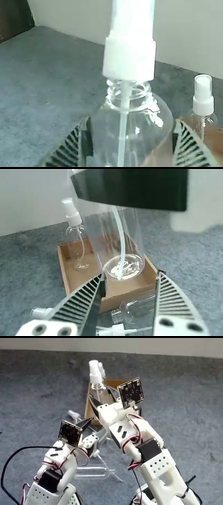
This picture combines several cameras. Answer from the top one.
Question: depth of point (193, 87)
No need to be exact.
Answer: About 443 mm.

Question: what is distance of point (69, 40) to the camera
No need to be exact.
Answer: About 645 mm.

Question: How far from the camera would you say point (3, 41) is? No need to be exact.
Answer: About 709 mm.

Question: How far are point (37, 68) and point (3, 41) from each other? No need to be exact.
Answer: About 215 mm.

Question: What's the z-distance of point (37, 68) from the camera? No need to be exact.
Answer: About 564 mm.

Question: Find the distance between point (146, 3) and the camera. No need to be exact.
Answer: About 95 mm.

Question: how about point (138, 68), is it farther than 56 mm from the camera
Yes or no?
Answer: Yes.

